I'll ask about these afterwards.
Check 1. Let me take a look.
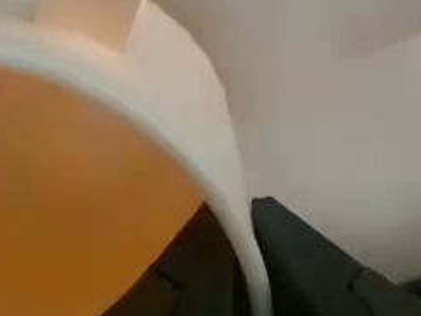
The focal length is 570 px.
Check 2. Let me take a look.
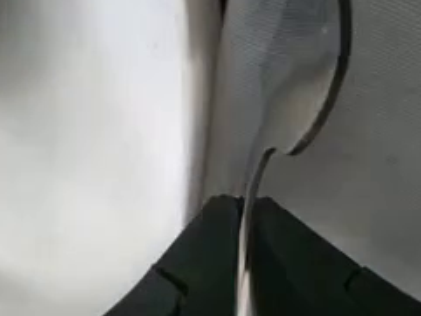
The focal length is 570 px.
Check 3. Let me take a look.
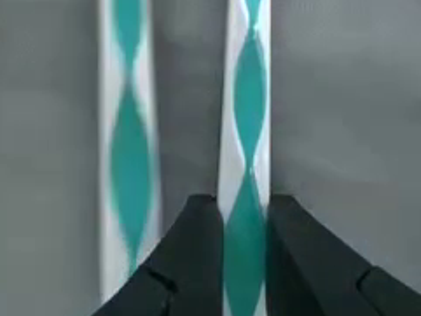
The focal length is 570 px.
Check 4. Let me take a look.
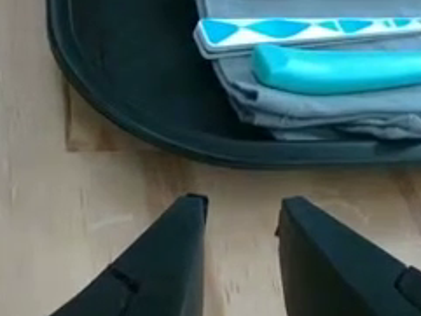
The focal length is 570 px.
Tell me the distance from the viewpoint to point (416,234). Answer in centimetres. 20.7 centimeters
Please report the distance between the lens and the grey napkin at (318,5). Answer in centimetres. 24.6 centimeters
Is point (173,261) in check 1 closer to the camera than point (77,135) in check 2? yes
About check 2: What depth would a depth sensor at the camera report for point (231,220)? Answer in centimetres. 9.4 centimeters
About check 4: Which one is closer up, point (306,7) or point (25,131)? point (25,131)
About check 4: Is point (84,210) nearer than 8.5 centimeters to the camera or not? no
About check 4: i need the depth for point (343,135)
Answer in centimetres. 21.0 centimeters
